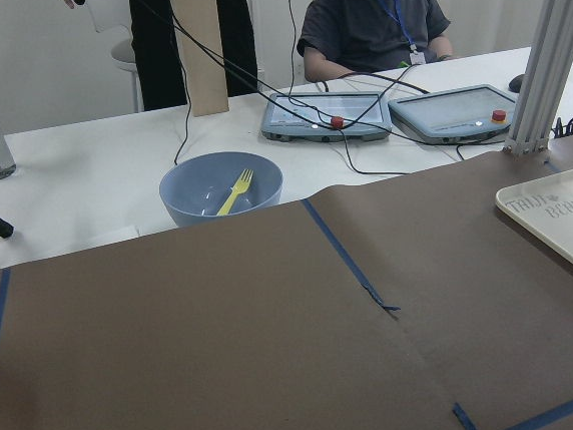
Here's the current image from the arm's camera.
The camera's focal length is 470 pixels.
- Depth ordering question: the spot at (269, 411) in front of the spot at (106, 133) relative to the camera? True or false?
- True.
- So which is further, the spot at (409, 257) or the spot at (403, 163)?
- The spot at (403, 163).
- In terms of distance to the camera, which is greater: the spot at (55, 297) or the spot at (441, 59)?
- The spot at (441, 59).
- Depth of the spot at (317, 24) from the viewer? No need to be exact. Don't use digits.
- One hundred sixty centimetres.
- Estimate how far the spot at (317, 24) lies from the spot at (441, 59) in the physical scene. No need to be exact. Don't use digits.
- Forty-six centimetres.
